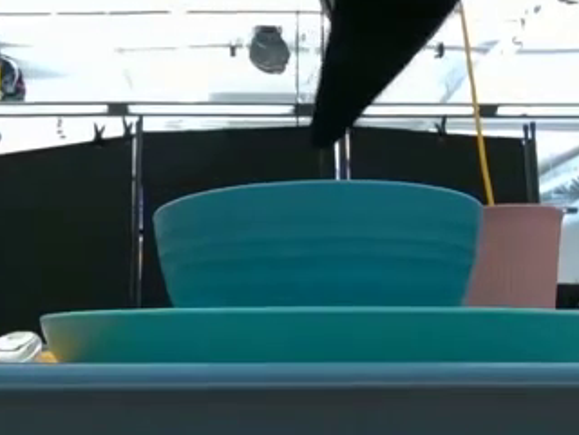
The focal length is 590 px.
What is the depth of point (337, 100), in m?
0.246
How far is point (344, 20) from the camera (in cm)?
23.4
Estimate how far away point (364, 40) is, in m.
0.236
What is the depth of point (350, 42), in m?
0.237
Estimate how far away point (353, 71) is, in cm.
24.0
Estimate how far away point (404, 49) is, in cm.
23.2
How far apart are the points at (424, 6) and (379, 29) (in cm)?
1.8
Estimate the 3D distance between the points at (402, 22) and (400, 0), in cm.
1.0
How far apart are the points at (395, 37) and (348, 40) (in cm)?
1.8
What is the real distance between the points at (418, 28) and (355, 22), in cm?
2.4
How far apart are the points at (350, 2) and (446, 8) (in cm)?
3.6
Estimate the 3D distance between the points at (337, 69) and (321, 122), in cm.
2.2
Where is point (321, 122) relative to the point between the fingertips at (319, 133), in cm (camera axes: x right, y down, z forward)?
0.0, -0.3, -0.7
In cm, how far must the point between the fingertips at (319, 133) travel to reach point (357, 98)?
2.2
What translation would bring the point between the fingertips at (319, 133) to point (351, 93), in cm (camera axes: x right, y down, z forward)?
1.1, -1.3, -1.4
